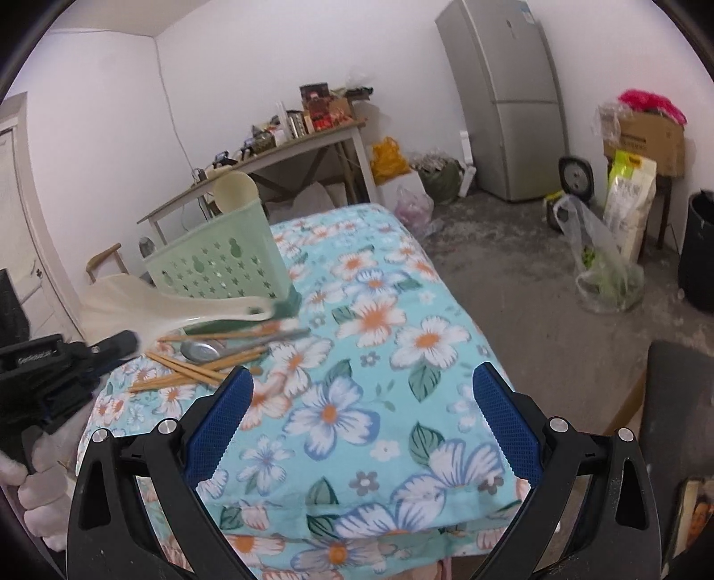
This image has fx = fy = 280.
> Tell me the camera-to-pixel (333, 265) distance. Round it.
~38 centimeters
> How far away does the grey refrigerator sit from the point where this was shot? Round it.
~124 centimeters
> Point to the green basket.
(218, 263)
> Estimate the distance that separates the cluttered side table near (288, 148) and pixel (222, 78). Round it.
~175 centimeters
